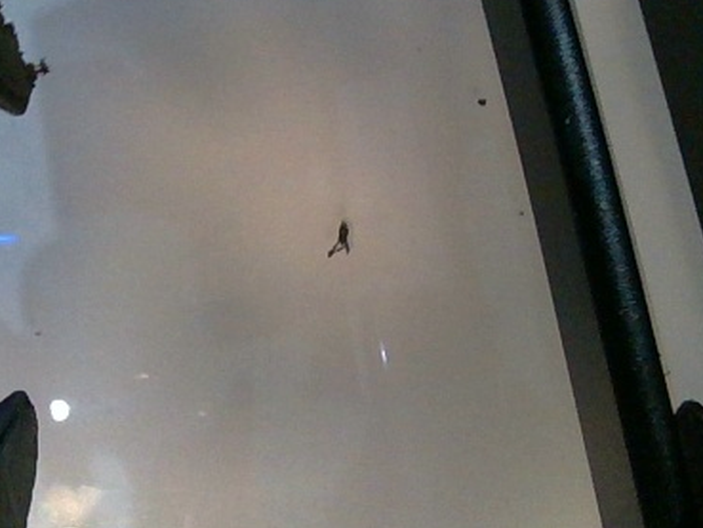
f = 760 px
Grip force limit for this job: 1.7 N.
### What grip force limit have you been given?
1.7 N

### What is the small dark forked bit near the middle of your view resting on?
It appears to be on the pale, shiny surface.

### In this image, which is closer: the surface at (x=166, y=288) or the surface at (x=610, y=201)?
the surface at (x=610, y=201)

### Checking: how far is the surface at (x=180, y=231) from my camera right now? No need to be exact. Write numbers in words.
twenty-seven centimetres

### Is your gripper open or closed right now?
It looks open.

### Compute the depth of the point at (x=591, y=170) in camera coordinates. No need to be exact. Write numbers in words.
nine centimetres

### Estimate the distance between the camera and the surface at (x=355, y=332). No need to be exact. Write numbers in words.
twenty-eight centimetres

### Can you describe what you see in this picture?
A pale, slightly shiny surface with a small dark bit near the middle and a few specks, a long black bar running down the right side, and dark shapes at the edges.

